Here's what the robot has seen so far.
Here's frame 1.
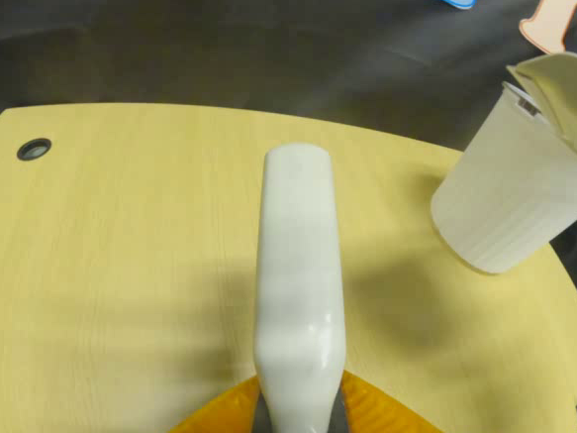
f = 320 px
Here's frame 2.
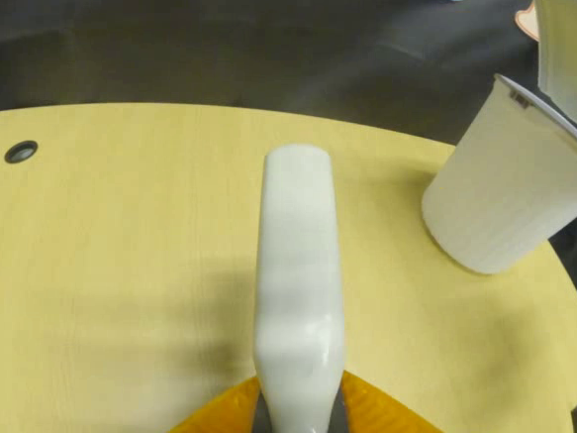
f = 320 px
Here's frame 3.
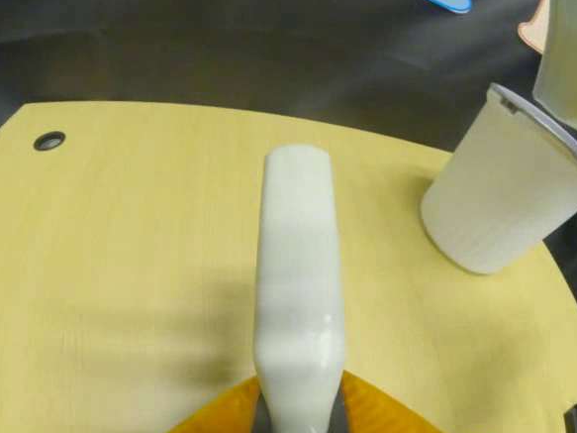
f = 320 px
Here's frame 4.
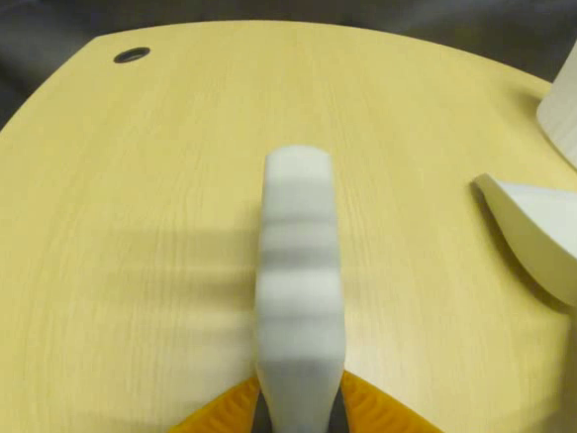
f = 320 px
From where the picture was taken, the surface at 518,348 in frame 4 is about 15.7 centimetres away.
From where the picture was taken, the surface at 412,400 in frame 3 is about 23.8 centimetres away.
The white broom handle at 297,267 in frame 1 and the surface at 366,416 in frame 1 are 7.3 centimetres apart.
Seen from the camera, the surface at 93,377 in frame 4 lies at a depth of 14.0 centimetres.
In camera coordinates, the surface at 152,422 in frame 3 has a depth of 17.5 centimetres.
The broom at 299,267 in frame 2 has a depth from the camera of 12.0 centimetres.
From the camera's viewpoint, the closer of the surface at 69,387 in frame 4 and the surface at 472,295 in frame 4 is the surface at 69,387 in frame 4.
